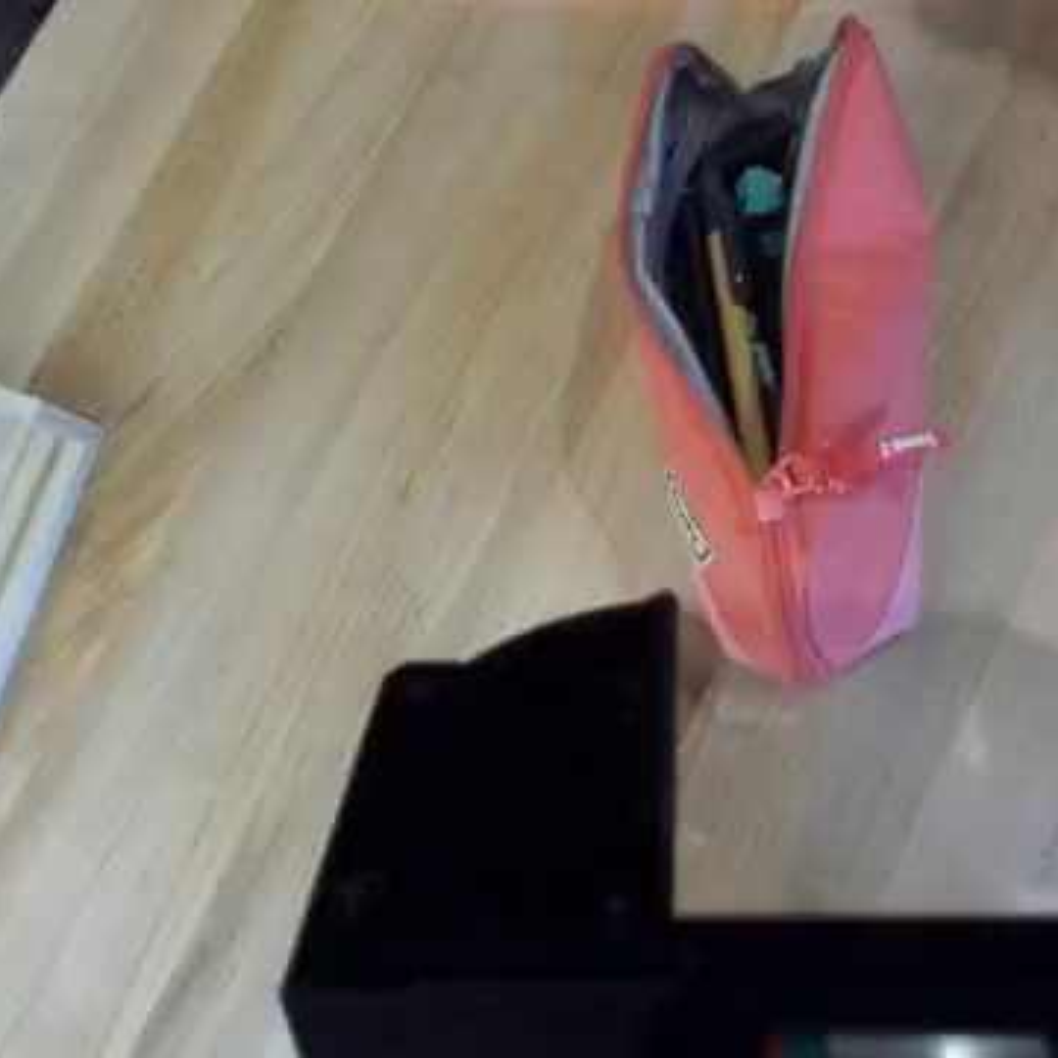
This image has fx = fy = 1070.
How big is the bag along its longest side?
8.6 inches.
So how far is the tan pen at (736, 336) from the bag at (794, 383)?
2.5 inches.
